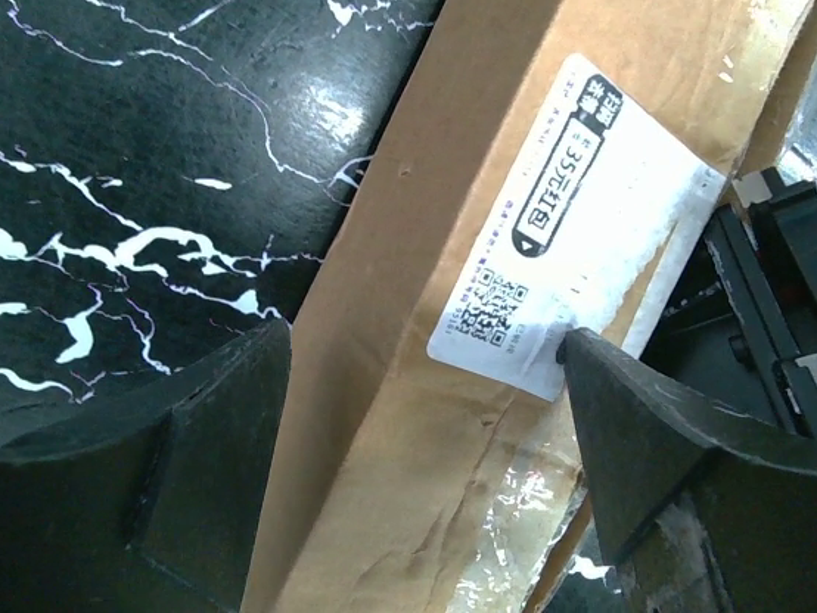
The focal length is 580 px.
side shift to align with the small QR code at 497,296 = 1.6 cm to the right
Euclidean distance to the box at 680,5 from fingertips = 10.3 cm
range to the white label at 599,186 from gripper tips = 5.7 cm
